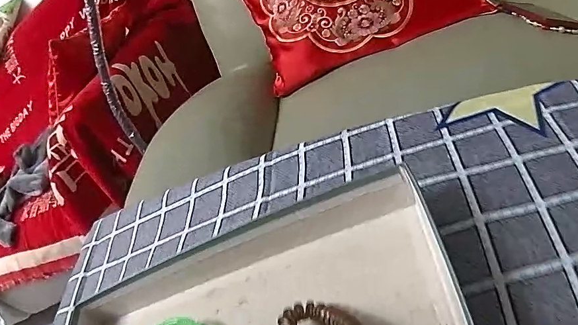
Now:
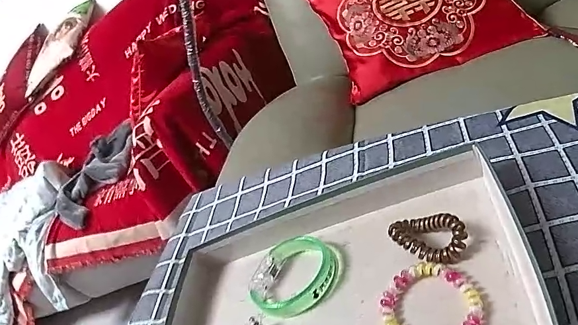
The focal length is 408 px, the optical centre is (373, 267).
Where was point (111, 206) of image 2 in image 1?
[36, 221]
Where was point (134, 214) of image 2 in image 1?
[58, 229]
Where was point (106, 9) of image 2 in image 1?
[32, 6]
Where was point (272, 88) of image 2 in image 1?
[195, 80]
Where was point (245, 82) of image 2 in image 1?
[167, 76]
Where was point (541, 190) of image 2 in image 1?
[494, 226]
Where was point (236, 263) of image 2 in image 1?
[129, 318]
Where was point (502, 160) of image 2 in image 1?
[440, 181]
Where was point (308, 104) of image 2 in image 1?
[226, 100]
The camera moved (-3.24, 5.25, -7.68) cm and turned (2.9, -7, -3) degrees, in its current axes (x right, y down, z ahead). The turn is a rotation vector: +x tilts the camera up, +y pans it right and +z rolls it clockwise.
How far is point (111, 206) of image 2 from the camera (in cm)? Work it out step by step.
In image 1: (36, 221)
Lens distortion: too large to triangulate
Depth by eye: about 102.0 cm
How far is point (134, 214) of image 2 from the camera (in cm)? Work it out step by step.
In image 1: (58, 229)
Lens distortion: too large to triangulate
Depth by eye: about 99.5 cm
